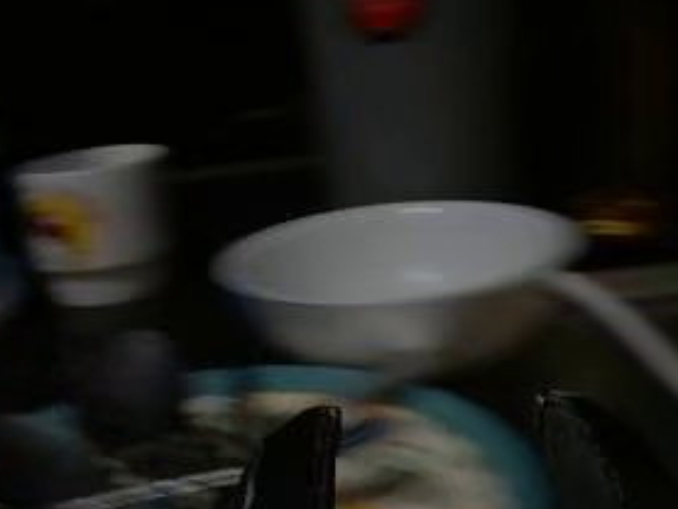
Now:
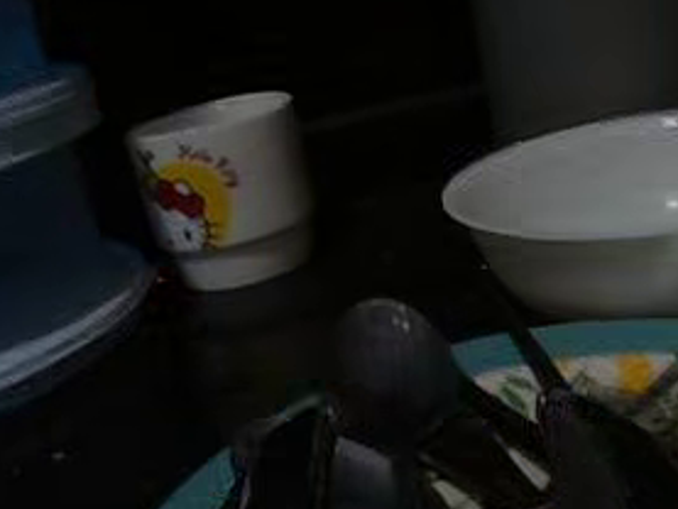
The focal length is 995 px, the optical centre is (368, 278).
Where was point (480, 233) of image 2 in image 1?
[239, 287]
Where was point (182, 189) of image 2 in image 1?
[53, 220]
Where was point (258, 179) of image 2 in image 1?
[122, 218]
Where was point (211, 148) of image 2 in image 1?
[83, 188]
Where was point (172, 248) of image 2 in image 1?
[41, 268]
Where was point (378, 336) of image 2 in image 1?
[127, 359]
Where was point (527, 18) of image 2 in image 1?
[346, 110]
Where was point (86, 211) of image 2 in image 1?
out of view
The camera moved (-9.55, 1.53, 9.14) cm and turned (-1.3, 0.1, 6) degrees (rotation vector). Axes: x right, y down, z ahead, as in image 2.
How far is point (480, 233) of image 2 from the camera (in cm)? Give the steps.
Same point in image 1: (239, 287)
Lens distortion: small
With the camera's turn undone = (239, 287) rotated by (1.3, -0.1, -6) degrees = (238, 278)
Parallax in x = 238 - 480 = -242 px
Pixels from centre = 238 - 368 = -130 px
Depth = (focal length × move right - pixels from centre × move ahead) / parallax = (995 × (-9.55) - (-130) × 9.14) / (-242) = (-9502.25 - (-1188.2)) / (-242) = -8314.05 / (-242) = 34.4 cm
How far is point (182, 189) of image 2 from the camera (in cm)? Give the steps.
Same point in image 1: (53, 220)
Lens distortion: small
With the camera's turn undone = (53, 220) rotated by (1.3, -0.1, -6) degrees = (45, 231)
Parallax in x = 45 - 182 = -137 px
Pixels from centre = 45 - 368 = -323 px
Depth = (focal length × move right - pixels from centre × move ahead) / parallax = (995 × (-9.55) - (-323) × 9.14) / (-137) = (-9502.25 - (-2952.22)) / (-137) = -6550.03 / (-137) = 47.8 cm
